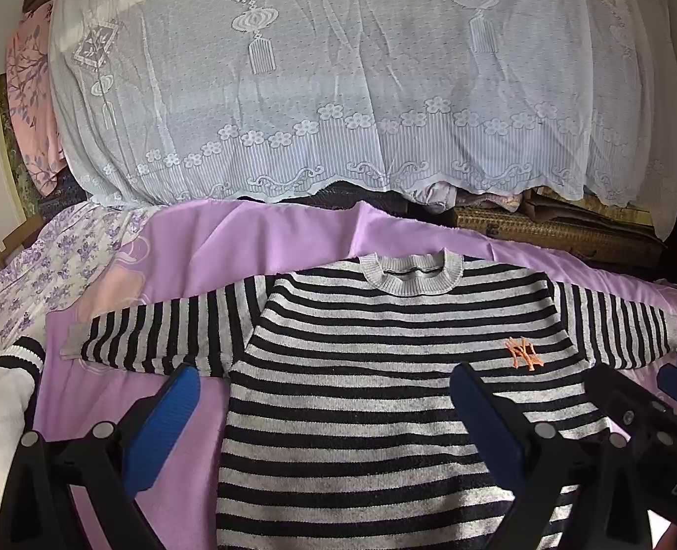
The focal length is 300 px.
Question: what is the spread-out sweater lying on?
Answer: The sweater is lying on a purple sheet.

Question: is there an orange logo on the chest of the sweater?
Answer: Yes, there is.

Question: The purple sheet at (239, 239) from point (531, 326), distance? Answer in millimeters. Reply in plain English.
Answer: In the real scene, the purple sheet at (239, 239) and point (531, 326) are separated by 476 millimeters, point to point.

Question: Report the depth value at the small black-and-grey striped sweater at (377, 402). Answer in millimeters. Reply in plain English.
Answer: The small black-and-grey striped sweater at (377, 402) lies at roughly 275 millimeters from the camera.

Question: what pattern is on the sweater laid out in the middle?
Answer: It has black and grey stripes.

